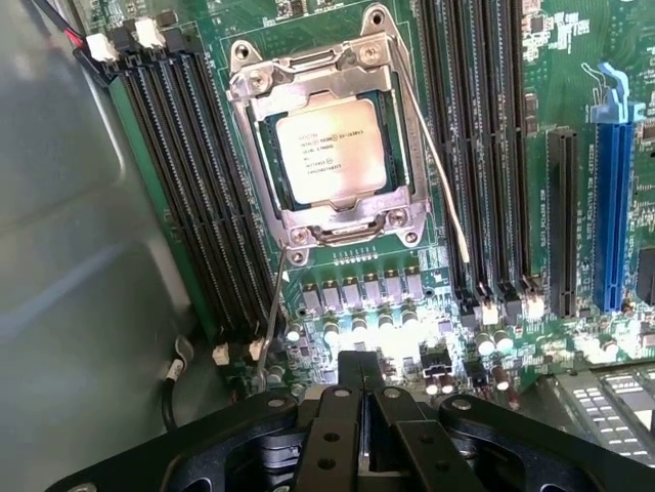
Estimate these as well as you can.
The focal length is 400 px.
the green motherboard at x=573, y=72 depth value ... 16.1cm
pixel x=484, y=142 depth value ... 17.0cm
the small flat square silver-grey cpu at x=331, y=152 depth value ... 17.2cm
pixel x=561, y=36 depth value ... 15.6cm
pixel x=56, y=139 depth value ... 14.5cm
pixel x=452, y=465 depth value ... 7.3cm
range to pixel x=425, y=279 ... 20.1cm
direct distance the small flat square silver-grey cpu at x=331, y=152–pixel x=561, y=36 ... 10.1cm
